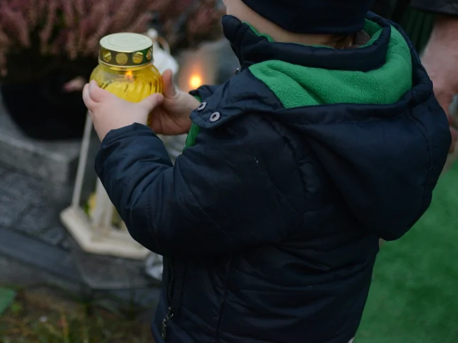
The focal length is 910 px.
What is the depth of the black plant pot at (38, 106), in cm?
341.6
